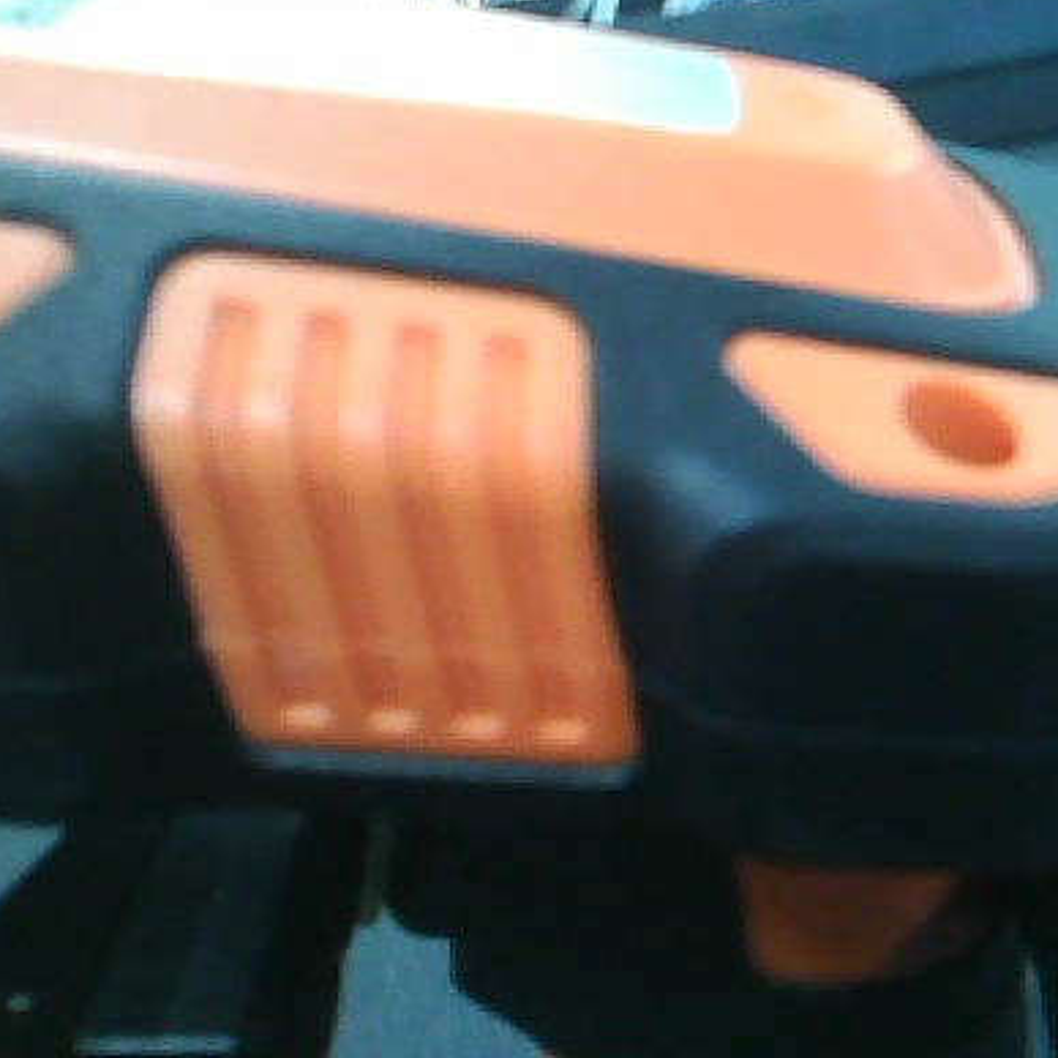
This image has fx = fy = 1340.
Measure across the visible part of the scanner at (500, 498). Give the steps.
Actual size ≈ 6.6 cm
Endpoints: (430, 929), (577, 30)
Size in pixels = √((577 − 430)² + (929 − 30)²) = 911 px
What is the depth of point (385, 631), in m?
0.06
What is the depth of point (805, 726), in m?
0.06
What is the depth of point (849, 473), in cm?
6.0
